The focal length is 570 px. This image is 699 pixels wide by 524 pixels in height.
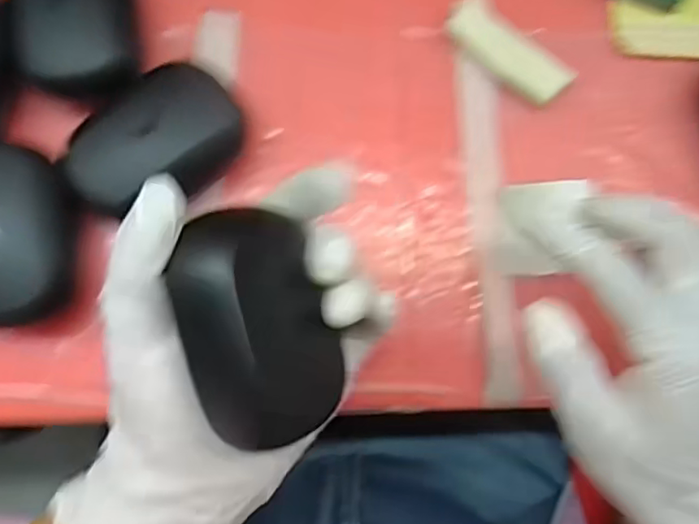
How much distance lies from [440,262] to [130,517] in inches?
6.93

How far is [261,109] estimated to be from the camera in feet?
1.01

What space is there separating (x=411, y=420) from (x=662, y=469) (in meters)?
0.24

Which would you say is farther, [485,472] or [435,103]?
[485,472]

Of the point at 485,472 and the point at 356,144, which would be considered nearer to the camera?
the point at 356,144

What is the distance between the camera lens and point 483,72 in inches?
11.98

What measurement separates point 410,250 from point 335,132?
0.07m

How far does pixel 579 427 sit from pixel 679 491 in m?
0.04

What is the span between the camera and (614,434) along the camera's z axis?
0.668 ft

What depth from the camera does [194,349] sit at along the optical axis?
7.50 inches

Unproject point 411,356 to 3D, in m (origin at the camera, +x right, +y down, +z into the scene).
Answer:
(0.033, 0.049, 0.291)

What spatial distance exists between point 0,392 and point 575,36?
346 millimetres

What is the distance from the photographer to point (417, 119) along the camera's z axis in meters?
0.31

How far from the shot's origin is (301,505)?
1.130 ft

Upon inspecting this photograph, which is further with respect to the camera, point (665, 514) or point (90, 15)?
point (90, 15)

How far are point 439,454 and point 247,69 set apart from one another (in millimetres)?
295

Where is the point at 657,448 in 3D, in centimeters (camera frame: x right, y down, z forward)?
(11.4, 6.9, 20.1)

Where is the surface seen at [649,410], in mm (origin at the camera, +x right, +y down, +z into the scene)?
(111, 55, 201)

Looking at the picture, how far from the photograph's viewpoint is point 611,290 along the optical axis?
20.9 cm

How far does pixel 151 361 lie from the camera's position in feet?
0.64

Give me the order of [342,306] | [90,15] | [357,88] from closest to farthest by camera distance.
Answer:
[342,306] < [90,15] < [357,88]

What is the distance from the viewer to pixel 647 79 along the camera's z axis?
29.8 centimetres

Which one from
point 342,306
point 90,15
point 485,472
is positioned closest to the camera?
point 342,306
